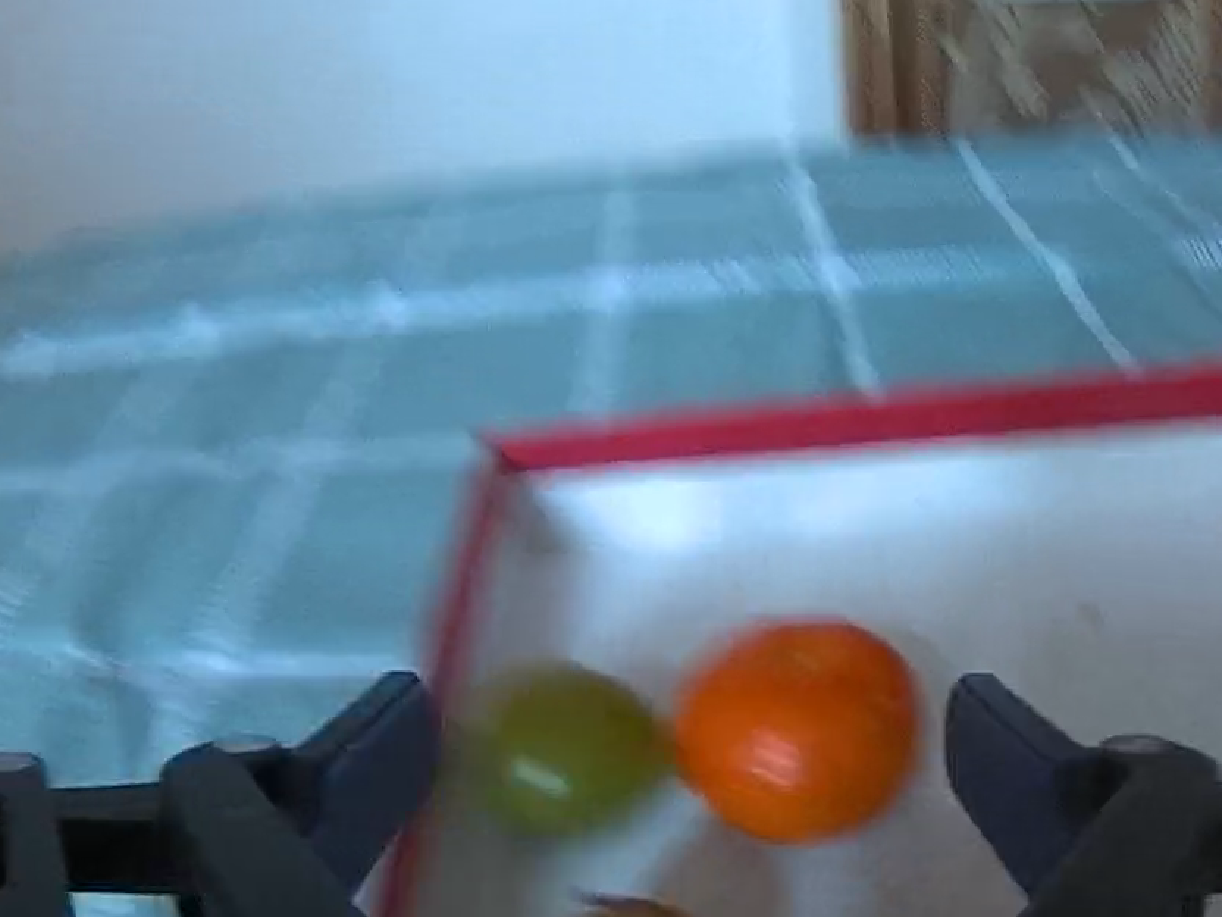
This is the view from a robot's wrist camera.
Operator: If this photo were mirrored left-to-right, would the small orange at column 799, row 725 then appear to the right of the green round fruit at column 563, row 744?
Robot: No
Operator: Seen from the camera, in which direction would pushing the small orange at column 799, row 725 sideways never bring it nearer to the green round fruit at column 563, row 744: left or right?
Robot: Right
